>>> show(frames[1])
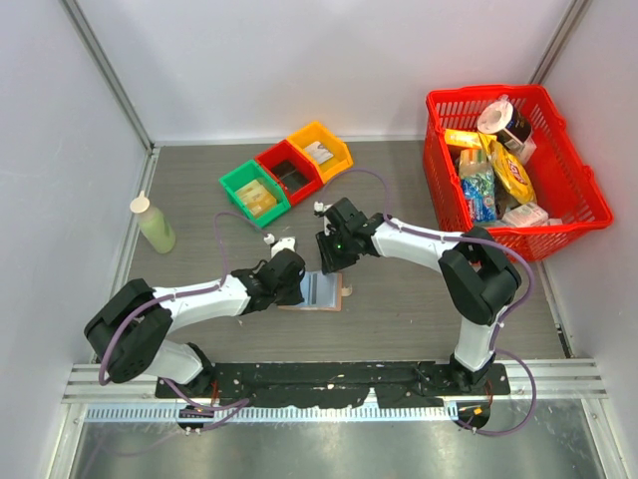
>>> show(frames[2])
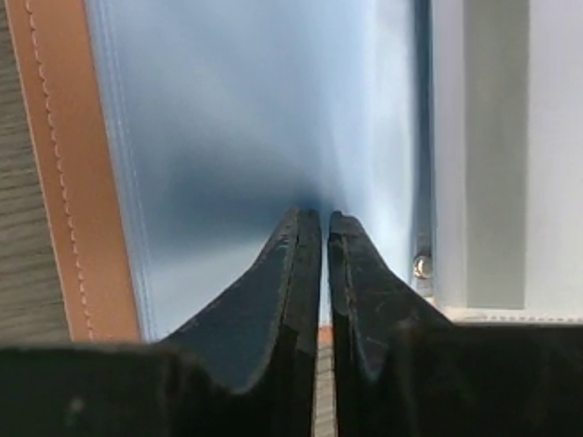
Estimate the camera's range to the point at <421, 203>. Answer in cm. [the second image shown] 15.7 centimetres
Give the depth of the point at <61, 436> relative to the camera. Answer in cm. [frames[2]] 3.3 centimetres
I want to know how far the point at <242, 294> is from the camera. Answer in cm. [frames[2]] 10.1 centimetres
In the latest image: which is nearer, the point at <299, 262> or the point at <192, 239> The point at <299, 262>
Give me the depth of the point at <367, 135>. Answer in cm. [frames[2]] 14.5 centimetres
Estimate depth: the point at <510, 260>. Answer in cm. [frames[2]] 16.0 centimetres
